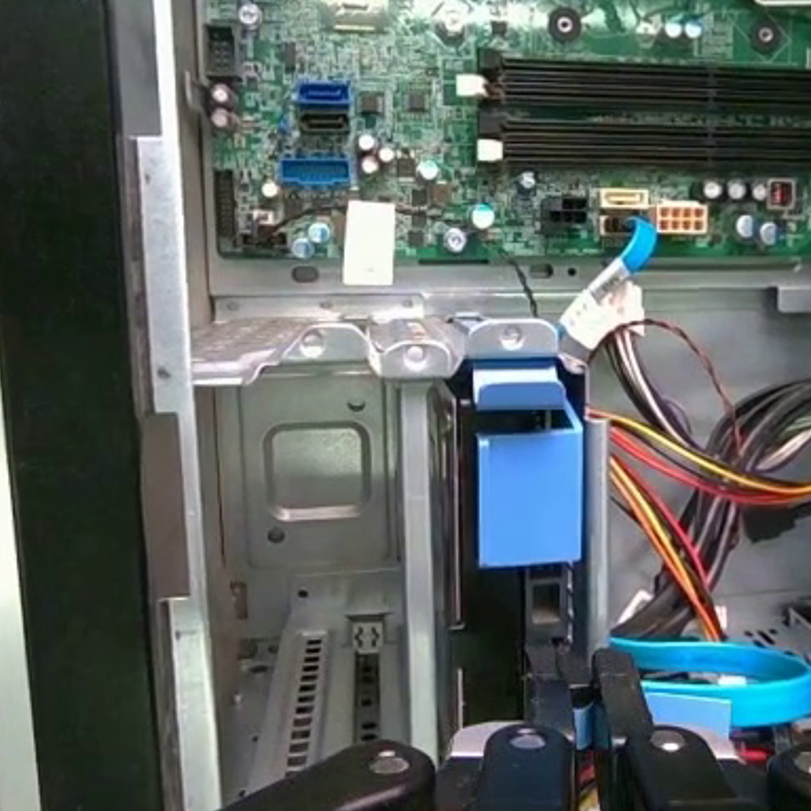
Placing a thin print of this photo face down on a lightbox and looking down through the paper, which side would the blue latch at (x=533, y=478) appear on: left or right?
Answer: left
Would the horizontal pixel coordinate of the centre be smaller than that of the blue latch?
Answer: yes
